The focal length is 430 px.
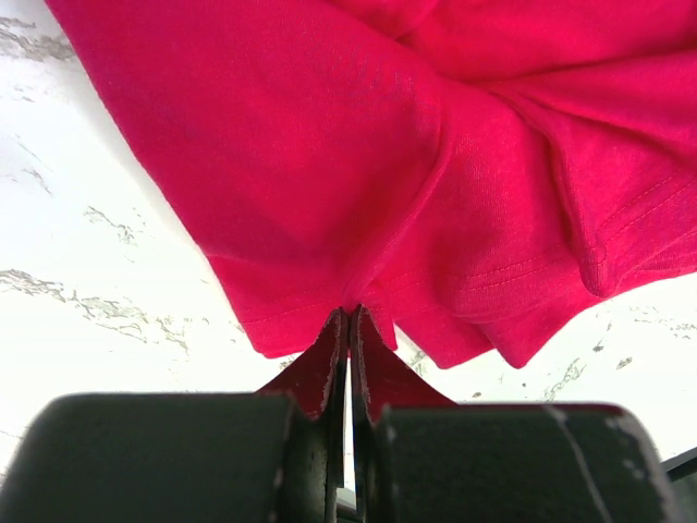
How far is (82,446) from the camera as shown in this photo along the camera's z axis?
0.031 m

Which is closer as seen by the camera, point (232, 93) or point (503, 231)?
point (232, 93)

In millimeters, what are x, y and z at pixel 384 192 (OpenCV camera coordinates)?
(10, -24, 147)

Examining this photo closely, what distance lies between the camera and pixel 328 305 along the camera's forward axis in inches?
7.33

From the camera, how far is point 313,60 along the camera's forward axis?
4.58 inches

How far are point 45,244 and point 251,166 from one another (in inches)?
3.66

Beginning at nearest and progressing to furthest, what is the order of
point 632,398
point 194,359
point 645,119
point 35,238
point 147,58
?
point 147,58
point 645,119
point 35,238
point 194,359
point 632,398

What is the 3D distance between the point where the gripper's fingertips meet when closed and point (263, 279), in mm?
45

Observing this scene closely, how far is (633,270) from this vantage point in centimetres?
16.2

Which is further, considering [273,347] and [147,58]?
[273,347]

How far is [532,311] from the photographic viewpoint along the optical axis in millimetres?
178

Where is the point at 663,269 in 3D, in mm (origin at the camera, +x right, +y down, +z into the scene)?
(128, 3, 175)

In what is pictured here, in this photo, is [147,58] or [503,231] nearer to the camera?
[147,58]

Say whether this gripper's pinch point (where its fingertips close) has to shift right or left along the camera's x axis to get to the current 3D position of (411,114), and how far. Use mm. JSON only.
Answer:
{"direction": "right", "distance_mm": 18}

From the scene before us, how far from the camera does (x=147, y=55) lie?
11.3 centimetres

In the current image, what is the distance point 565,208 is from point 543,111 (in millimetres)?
35

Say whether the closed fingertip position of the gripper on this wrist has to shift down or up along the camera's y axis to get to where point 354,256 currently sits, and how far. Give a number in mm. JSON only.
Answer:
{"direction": "up", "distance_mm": 21}

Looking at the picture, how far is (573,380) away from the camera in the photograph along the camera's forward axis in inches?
9.71

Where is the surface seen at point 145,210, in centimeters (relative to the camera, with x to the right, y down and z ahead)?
(-7.9, -2.0, 15.9)

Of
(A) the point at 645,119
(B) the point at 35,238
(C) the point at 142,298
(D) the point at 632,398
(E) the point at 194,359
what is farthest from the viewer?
(D) the point at 632,398

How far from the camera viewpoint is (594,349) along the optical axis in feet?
0.762

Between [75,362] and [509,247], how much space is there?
199 millimetres

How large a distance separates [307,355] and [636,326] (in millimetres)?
205

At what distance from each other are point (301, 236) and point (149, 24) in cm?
8.0

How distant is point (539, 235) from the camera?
0.155 meters

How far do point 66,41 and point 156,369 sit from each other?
0.468 ft

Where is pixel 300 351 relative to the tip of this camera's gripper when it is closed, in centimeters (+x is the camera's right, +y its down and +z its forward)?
(-2.4, 2.2, 4.9)
